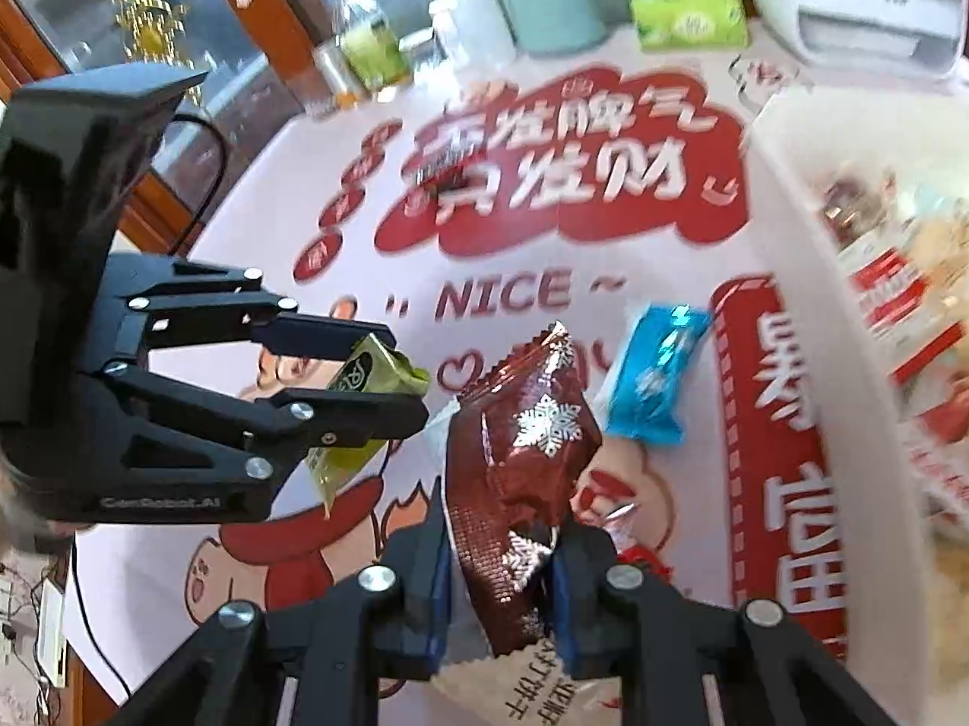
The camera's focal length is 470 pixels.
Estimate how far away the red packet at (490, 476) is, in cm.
10.4
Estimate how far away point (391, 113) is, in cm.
51.9
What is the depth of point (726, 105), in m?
0.325
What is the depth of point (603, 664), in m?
0.066
